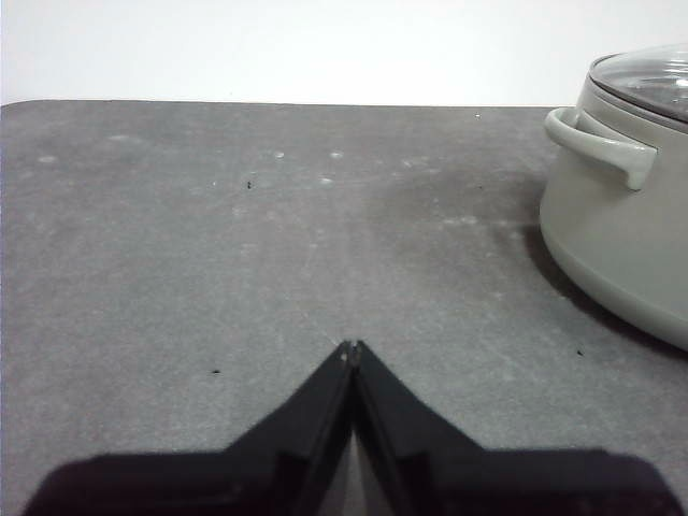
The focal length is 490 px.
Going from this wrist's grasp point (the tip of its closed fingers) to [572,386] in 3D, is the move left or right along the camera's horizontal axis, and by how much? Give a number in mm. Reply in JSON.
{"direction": "right", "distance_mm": 125}

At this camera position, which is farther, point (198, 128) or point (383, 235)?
point (198, 128)

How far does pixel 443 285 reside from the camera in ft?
1.16

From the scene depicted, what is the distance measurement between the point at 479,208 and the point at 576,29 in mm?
428

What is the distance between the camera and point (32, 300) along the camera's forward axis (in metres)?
0.32

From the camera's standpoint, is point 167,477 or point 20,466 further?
point 20,466

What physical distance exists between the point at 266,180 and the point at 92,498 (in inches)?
17.89

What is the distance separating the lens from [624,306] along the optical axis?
0.983 ft

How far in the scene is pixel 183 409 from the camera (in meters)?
0.26

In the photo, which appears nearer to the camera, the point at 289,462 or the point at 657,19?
the point at 289,462

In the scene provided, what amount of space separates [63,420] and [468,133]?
0.54 m

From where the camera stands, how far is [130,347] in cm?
28.9

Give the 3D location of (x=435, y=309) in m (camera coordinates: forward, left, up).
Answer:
(0.331, -0.057, -0.034)

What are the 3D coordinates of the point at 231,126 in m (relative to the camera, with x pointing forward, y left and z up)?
(0.624, 0.153, 0.169)

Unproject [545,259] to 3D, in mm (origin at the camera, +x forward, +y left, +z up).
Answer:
(388, -153, -1)

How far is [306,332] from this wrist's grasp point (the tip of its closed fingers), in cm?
17.6

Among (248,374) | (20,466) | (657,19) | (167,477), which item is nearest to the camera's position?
(167,477)

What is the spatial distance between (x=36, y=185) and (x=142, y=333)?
25.7cm

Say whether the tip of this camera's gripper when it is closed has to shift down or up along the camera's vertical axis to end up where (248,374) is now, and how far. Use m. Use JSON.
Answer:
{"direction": "down", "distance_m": 0.039}

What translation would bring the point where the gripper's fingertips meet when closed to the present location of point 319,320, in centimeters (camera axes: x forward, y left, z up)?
(18.3, 2.1, -1.4)

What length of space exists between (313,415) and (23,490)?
0.20 metres

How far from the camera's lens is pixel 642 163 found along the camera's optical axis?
0.851 feet

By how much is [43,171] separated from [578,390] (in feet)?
1.66

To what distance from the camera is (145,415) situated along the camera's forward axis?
9.87 inches

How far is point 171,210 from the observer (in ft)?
1.41

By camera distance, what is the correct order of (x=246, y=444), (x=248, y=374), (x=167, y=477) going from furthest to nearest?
(x=248, y=374) → (x=246, y=444) → (x=167, y=477)

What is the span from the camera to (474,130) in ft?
2.12
